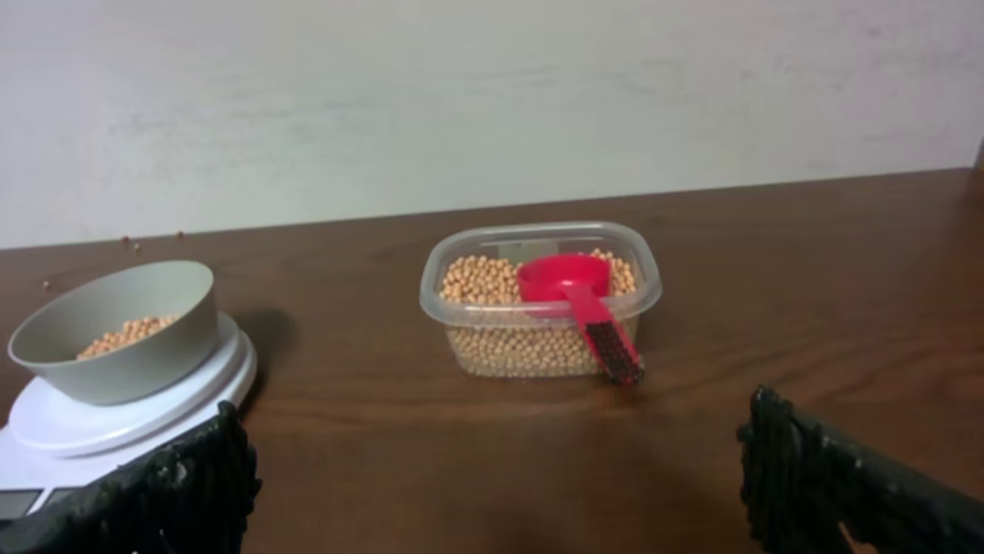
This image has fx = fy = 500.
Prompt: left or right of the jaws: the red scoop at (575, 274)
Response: Right for the red scoop at (575, 274).

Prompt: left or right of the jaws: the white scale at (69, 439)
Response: Left for the white scale at (69, 439).

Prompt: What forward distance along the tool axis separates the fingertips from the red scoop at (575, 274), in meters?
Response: 0.249 m forward.

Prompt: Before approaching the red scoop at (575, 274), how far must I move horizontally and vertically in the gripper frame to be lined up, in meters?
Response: Move the gripper 0.061 m right and 0.076 m down.

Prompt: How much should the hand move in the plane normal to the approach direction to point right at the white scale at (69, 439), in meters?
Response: It's 0.253 m left and 0.144 m down.

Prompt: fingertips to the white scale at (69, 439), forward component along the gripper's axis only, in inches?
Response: Close to 6.2 in.

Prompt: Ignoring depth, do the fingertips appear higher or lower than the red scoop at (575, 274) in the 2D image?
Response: In the 2D image, the fingertips appear lower than the red scoop at (575, 274).

